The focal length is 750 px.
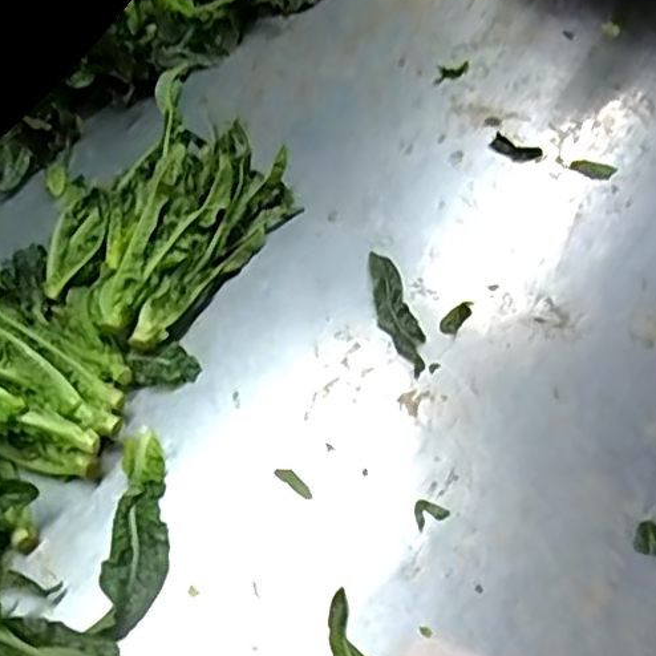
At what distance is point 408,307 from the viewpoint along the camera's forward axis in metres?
0.642

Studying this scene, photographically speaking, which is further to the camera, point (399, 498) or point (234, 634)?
point (399, 498)

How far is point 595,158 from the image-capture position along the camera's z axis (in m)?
0.745

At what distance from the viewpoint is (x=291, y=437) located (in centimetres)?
57.1

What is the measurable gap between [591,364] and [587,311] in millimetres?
53

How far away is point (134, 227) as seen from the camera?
2.031ft

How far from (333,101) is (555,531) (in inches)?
20.18

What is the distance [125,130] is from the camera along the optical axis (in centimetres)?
83.2

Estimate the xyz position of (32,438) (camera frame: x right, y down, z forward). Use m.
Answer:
(-0.215, 0.081, 0.545)

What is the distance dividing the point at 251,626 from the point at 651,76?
69.5 centimetres

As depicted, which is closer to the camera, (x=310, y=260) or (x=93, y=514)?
(x=93, y=514)

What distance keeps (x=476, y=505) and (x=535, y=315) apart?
0.600 feet

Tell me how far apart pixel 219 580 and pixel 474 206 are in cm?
40.9

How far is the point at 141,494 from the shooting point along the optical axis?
54.1 cm

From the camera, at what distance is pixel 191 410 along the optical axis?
58.8cm

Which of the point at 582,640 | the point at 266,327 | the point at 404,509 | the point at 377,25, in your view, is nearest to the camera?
the point at 582,640

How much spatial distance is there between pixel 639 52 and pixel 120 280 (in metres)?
0.617

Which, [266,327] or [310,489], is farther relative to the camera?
[266,327]

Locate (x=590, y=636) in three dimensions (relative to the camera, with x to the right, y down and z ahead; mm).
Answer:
(164, 193, 469)

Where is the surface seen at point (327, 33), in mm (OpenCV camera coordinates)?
(-1, -347, 900)

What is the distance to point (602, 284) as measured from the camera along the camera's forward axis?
647 millimetres

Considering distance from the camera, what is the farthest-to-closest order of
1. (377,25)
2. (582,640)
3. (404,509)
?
(377,25) → (404,509) → (582,640)

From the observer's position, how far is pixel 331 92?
0.830 meters
